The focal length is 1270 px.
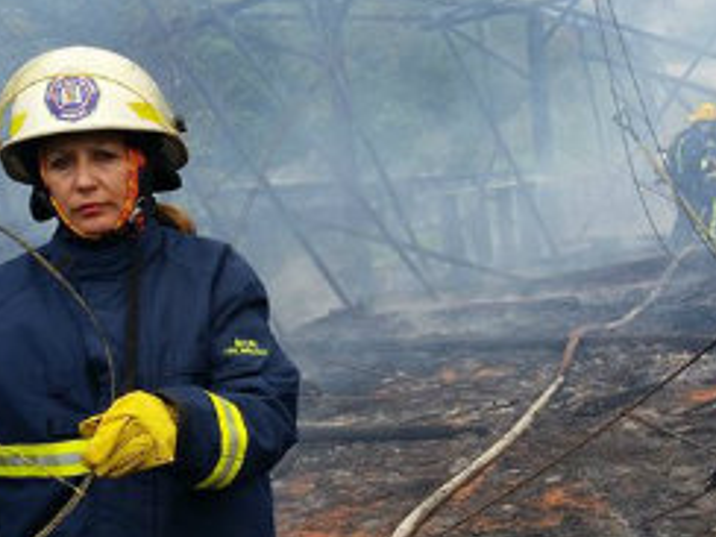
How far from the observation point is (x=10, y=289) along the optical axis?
2574 mm

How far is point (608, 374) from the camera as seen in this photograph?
9.50 meters

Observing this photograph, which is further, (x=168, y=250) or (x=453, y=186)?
(x=453, y=186)

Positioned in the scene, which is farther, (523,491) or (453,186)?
(453,186)

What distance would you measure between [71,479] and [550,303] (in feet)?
36.7

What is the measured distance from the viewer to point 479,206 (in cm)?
1885

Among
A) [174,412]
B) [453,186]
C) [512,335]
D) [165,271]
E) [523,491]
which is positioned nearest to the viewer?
[174,412]

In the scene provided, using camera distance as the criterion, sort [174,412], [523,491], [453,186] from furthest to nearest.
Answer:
[453,186] → [523,491] → [174,412]

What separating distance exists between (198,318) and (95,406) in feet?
0.84

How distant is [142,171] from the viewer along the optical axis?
105 inches

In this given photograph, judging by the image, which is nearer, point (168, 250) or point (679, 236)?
point (168, 250)

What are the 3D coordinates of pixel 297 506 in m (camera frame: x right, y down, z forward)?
(-0.33, 1.29, 6.96)

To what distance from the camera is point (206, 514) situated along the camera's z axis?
95.7 inches

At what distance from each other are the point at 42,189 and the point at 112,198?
0.20 metres

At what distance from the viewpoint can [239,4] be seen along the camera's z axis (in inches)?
484

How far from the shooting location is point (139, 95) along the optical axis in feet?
8.51

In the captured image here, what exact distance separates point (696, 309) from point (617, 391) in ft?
11.1

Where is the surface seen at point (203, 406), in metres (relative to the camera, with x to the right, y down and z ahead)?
(-0.27, 0.24, 2.20)

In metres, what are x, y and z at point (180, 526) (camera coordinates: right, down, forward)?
(-0.33, 0.48, 2.41)

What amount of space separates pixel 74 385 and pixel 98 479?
0.20 meters

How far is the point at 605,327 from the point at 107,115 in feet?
30.7

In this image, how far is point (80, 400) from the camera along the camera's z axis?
96.4 inches

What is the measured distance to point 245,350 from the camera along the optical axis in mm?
2455
